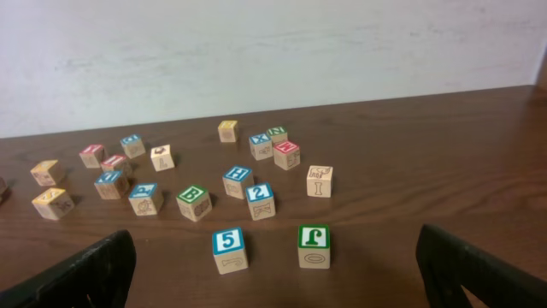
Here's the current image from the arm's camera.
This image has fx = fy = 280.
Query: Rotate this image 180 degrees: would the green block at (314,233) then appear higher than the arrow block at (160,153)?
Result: yes
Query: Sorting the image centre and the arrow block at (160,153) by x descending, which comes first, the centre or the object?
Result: the centre
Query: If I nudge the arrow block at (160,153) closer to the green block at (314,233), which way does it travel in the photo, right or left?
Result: right
